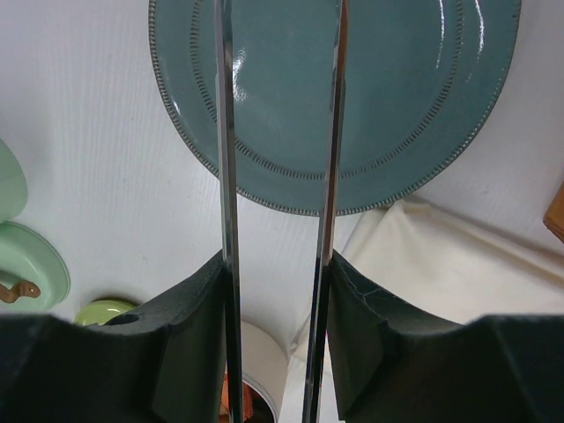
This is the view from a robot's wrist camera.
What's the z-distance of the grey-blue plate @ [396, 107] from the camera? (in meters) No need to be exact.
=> That's 0.22 meters.
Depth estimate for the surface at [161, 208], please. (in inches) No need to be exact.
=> Approximately 12 inches.
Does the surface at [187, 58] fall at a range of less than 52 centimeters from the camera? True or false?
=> True.
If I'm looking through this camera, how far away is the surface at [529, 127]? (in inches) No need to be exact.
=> Its depth is about 9 inches.
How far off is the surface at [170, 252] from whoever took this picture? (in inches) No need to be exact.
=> The surface at [170, 252] sits about 13 inches away.
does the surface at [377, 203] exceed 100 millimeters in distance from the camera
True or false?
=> True.
